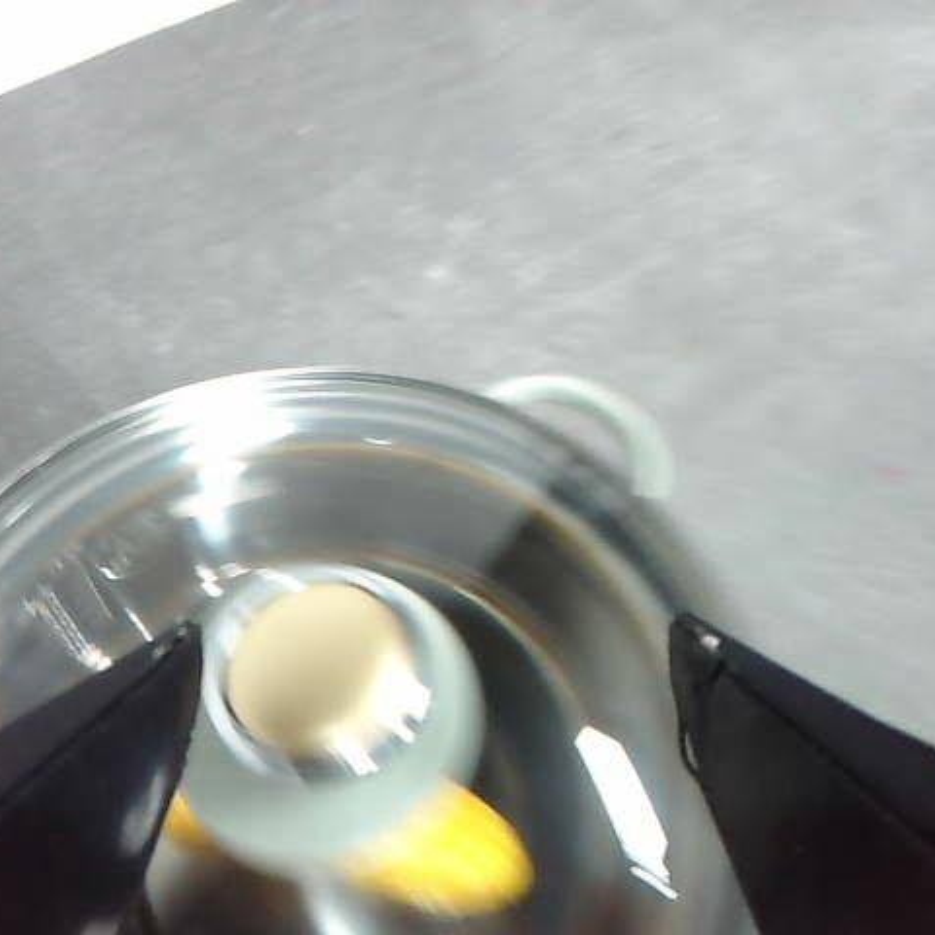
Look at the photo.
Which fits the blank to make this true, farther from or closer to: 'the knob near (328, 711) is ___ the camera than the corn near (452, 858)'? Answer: closer to
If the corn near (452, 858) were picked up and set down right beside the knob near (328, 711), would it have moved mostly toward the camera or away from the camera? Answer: toward the camera
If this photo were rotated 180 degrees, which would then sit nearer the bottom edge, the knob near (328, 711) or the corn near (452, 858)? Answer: the knob
